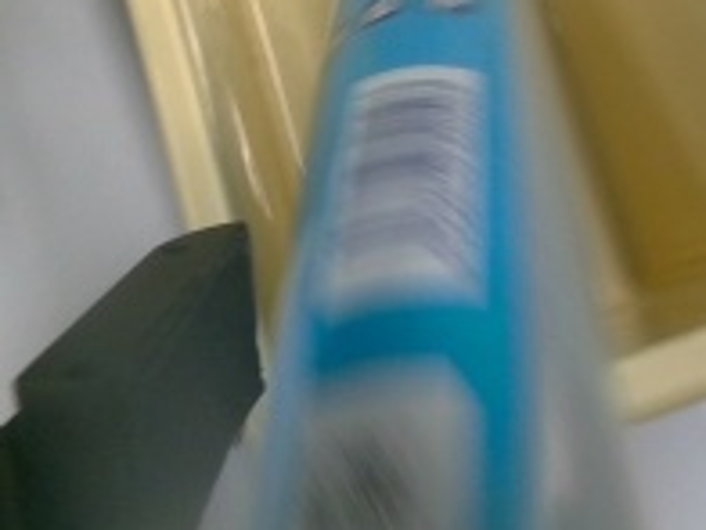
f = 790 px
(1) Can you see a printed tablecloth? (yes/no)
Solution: no
(2) Say which is nearer to the lens: the spot at pixel <646, 55> or the spot at pixel <178, 257>.
Solution: the spot at pixel <178, 257>
(3) What's the camera's distance to the blurred package seen at <419, 257>, in millimetres? Answer not visible if you can't see it.
Solution: about 111 millimeters
